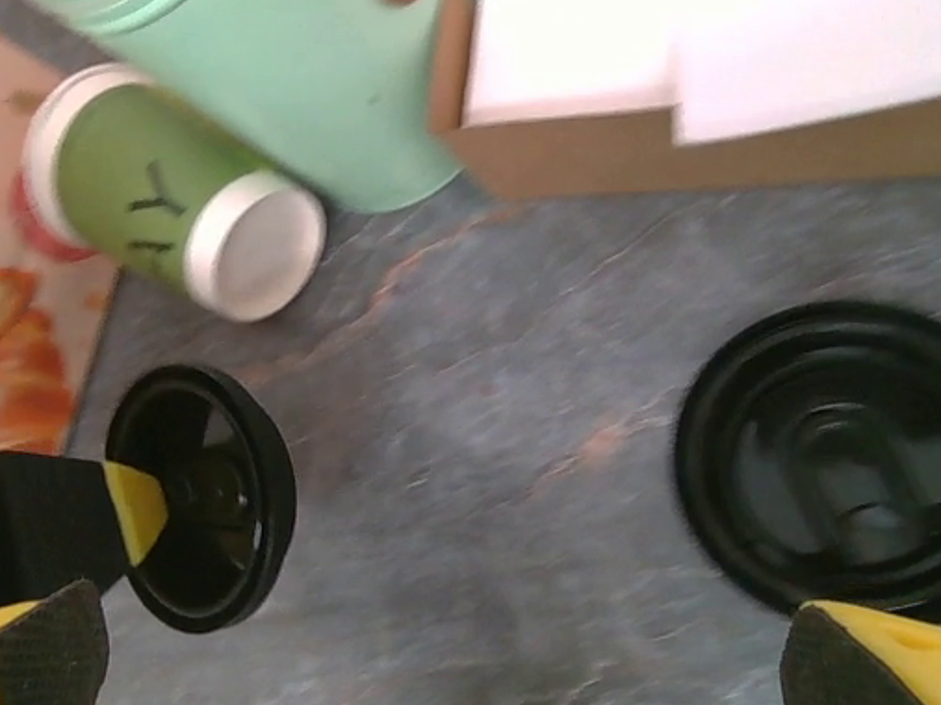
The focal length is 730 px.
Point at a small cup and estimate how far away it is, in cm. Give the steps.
Pixel: (186, 193)
Edges: (36, 116), (308, 279)
Size in the image = √((308 - 36)² + (279 - 116)²) = 317 px
True size ≈ 13.3 cm
Distance from the camera = focal length · true size / size in the image = 730 · 13.3 / 317 = 30.6 cm
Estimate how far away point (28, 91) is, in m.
0.336
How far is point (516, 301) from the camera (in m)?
0.277
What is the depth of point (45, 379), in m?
0.362
